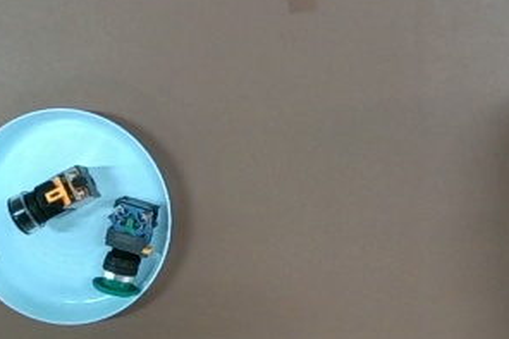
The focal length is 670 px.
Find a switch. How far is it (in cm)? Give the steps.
Position in the image: (54, 200)
Edges: (13, 219), (91, 177)
Size in pixels = sqrt((91 - 13)**2 + (219 - 177)**2) = 89 px
Real size ~ 7.0 cm
Distance from the camera = focal length * real size / size in pixels = 670 * 7.0 / 89 = 52.7 cm
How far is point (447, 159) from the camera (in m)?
0.548
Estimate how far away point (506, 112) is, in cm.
54.2
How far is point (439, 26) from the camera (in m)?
0.540
